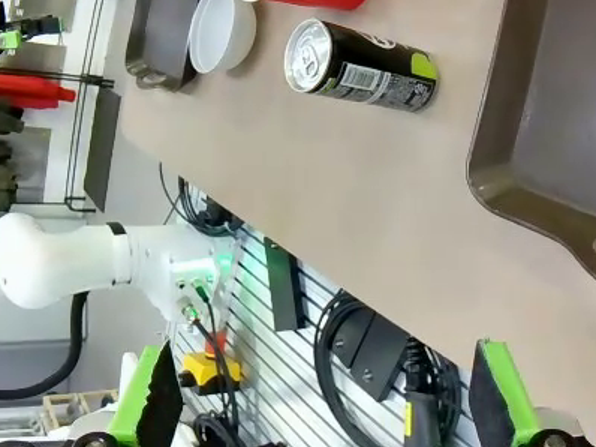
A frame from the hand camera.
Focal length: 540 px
true width of the can at (337, 62) (cm): 5
further back: the bowl at (225, 20) or the can at (337, 62): bowl
